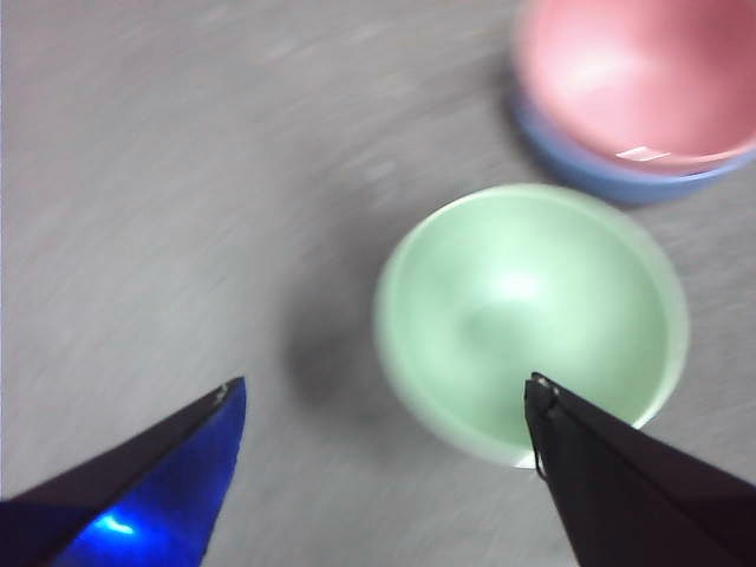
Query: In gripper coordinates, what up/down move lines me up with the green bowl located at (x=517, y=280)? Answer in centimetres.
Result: Shift 4.8 centimetres down.
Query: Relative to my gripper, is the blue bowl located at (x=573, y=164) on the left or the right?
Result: Easy: right.
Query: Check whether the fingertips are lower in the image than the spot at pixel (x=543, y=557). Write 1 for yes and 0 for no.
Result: 0.
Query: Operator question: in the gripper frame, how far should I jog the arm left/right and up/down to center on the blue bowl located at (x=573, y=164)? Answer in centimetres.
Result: It's 11.1 centimetres right and 2.6 centimetres up in the gripper's frame.
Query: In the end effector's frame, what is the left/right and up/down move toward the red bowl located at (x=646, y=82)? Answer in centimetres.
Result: In the end effector's frame, pointing the fingers straight at the red bowl located at (x=646, y=82) calls for a shift of 18.4 centimetres right and 7.2 centimetres up.
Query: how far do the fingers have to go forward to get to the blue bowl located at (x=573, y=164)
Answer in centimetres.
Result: About 21.1 centimetres.
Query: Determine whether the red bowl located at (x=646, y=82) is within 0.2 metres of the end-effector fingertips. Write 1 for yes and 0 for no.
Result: 0
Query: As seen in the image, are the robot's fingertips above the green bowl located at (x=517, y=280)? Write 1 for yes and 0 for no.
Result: 0.
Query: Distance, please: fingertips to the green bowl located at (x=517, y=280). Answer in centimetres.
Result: Looks like 23.4 centimetres.
